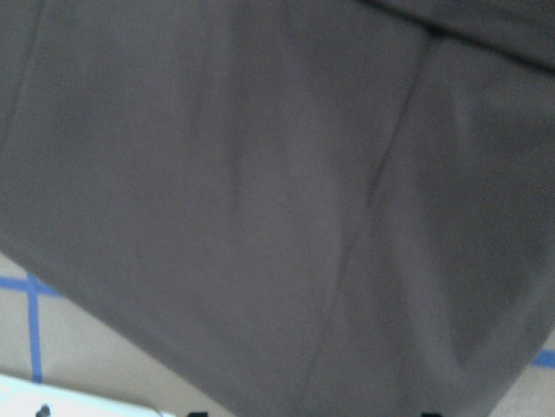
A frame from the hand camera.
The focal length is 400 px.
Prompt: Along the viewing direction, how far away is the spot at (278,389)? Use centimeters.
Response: 26.5cm

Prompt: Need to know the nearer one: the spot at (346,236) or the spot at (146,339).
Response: the spot at (346,236)

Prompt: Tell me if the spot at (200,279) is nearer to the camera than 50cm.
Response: yes

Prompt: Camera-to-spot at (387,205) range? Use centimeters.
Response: 23.6cm

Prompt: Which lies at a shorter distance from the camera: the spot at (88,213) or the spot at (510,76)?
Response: the spot at (510,76)

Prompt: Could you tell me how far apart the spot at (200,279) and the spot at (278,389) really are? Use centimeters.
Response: 8.9cm

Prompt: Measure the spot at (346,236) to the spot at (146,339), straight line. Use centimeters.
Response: 16.4cm

